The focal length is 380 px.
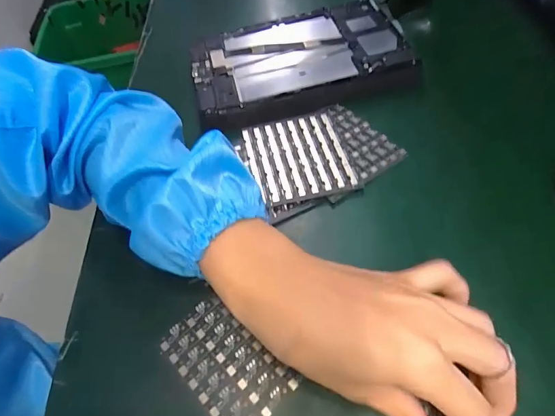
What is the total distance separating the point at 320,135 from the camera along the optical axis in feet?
1.258

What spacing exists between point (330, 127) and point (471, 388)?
26.7 cm

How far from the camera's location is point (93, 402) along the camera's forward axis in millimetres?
268

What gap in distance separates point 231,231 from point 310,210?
0.388 feet

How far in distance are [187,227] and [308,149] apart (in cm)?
17.7

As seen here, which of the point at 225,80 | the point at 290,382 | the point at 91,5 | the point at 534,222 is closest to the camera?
the point at 290,382

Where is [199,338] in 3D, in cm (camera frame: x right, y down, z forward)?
(-5.9, 9.8, 28.5)

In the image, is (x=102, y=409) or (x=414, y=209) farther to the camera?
(x=414, y=209)

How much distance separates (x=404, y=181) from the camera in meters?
0.352

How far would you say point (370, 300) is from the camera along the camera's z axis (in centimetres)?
20.8

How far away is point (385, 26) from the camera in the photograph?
44.2 centimetres

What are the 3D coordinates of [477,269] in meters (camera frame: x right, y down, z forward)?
(0.169, 0.052, 0.333)

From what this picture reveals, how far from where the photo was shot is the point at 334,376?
0.687 ft

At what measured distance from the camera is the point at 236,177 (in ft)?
0.881

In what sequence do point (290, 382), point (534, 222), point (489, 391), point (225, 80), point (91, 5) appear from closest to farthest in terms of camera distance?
point (489, 391), point (290, 382), point (534, 222), point (225, 80), point (91, 5)

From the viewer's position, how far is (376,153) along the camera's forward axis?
1.214 ft

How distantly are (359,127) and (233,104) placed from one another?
13.3cm

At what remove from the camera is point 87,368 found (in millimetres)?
283

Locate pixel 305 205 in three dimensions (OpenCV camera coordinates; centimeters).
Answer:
(2.5, -0.3, 34.2)

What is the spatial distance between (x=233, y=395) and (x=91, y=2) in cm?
111.6

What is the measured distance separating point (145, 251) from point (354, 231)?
0.182 meters

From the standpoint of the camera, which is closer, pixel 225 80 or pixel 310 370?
pixel 310 370

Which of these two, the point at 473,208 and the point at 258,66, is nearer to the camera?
the point at 473,208
